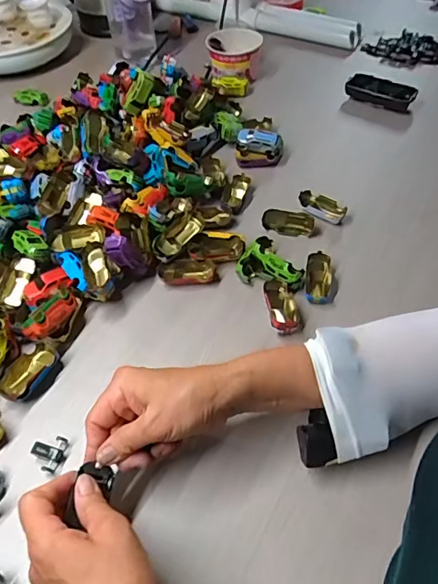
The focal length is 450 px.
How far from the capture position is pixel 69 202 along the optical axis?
586 millimetres

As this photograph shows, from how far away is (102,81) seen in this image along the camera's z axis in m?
0.690

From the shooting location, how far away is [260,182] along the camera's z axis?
2.054ft

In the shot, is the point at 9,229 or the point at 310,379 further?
the point at 9,229

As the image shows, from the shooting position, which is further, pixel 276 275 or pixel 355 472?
pixel 276 275

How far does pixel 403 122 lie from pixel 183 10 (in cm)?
54.8

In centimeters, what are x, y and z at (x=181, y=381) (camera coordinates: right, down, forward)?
(-2.9, 6.9, 34.7)

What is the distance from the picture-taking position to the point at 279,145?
641 mm

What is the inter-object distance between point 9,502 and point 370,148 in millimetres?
643

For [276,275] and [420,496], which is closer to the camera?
[420,496]

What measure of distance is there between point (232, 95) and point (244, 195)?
247mm

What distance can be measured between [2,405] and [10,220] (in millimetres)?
239

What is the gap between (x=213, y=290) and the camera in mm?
522

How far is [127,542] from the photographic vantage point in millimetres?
298

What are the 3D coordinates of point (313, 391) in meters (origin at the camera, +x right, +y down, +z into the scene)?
(0.077, 0.081, 0.366)

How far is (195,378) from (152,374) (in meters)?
0.036

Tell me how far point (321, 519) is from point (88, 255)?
0.359 metres

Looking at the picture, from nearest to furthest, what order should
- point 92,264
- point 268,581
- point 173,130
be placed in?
point 268,581 → point 92,264 → point 173,130

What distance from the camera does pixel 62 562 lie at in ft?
0.938

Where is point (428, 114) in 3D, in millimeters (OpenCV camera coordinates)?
(313, -266, 675)

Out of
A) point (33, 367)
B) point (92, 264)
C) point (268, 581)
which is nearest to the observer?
point (268, 581)

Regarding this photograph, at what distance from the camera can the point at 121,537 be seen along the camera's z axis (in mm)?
299

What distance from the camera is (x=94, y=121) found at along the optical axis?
0.633m
